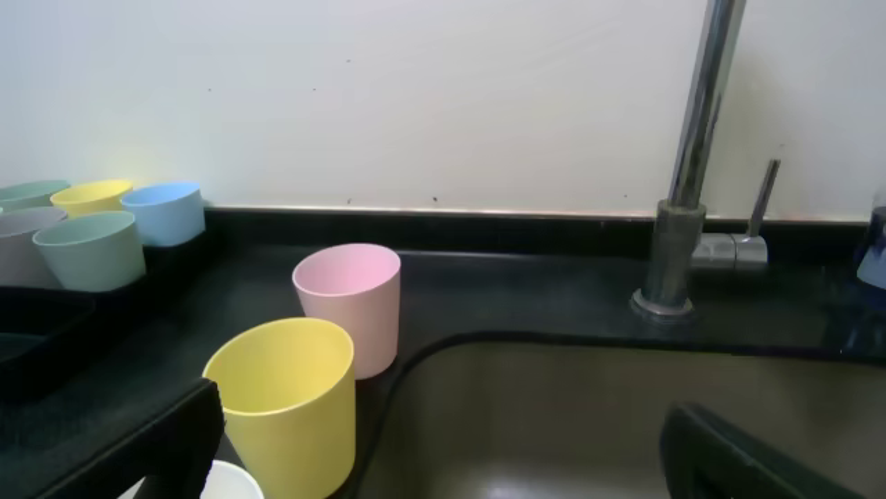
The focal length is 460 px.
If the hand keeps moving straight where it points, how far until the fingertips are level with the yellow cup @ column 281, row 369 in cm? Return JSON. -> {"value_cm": 13.4}
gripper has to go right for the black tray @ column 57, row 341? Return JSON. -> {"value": false}
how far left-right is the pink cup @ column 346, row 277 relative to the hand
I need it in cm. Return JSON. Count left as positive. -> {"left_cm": 7.8}
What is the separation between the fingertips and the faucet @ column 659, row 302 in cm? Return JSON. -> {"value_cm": 34.5}
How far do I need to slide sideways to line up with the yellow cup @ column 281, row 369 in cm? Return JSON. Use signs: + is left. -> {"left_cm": 9.9}
